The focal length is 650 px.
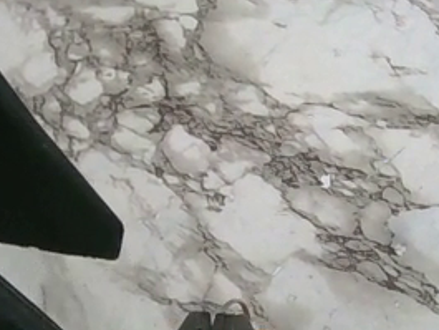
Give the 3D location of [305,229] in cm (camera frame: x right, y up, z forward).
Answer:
(4.3, -3.2, 32.3)

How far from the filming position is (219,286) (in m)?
0.31

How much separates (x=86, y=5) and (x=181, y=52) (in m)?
0.10

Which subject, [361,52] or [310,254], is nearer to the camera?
[310,254]

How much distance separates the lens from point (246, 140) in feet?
1.21

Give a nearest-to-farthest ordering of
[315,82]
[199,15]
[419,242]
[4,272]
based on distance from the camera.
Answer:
[419,242], [4,272], [315,82], [199,15]

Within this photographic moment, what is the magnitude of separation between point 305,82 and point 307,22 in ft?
0.17

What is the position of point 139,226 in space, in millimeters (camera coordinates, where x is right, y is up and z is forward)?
(-42, -33, 347)

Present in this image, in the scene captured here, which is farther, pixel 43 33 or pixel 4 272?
pixel 43 33

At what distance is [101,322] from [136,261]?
1.44 inches

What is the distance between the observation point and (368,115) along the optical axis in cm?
36.0

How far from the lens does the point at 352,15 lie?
0.41 meters

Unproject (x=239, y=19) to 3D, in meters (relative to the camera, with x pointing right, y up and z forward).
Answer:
(0.013, 0.093, 0.434)

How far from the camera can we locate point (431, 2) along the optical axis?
40.5cm

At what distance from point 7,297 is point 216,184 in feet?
0.77

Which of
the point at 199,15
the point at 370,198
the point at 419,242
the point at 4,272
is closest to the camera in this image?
the point at 419,242

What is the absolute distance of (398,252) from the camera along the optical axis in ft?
1.00

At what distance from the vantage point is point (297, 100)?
379 mm

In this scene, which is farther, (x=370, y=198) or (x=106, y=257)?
(x=370, y=198)

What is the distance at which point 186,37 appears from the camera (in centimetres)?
43.4

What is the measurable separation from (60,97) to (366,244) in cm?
22.2

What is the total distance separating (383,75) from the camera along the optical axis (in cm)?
37.6

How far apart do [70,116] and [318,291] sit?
19.8 centimetres
